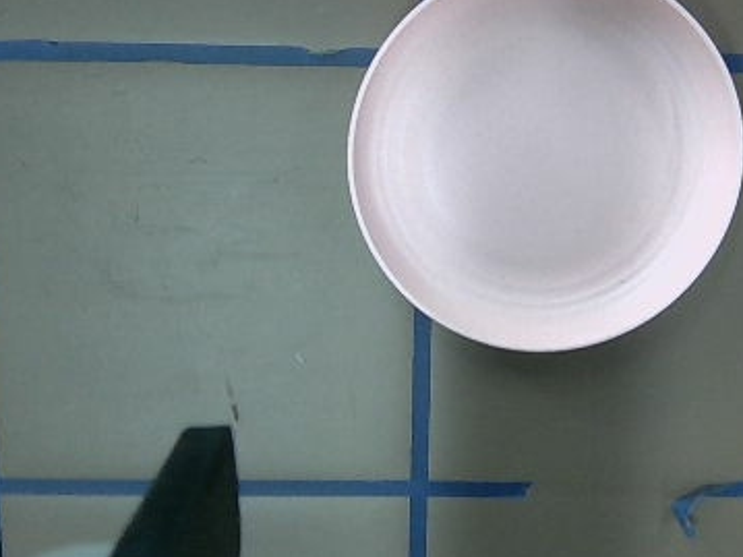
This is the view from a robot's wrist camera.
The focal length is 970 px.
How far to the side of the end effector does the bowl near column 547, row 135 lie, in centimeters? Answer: 2.8 cm right
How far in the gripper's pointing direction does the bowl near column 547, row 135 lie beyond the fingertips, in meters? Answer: 0.352 m
